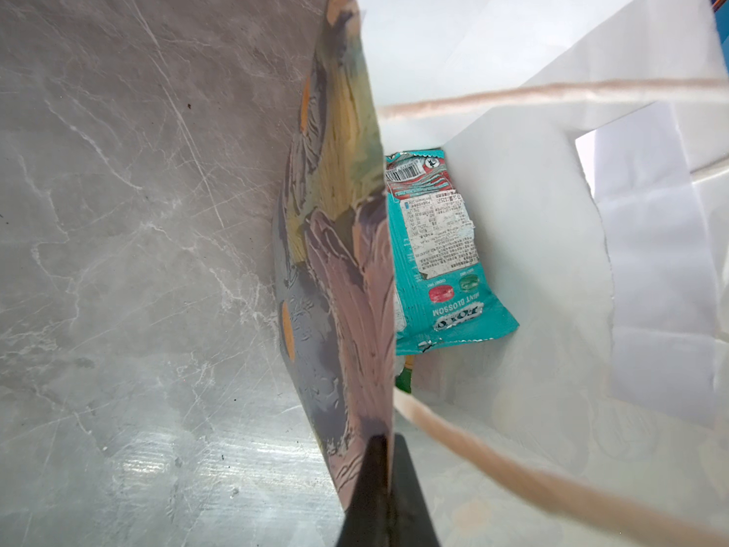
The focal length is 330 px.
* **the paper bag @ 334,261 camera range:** 108 millimetres
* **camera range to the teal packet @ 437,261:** 256 millimetres
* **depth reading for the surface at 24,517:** 261 millimetres
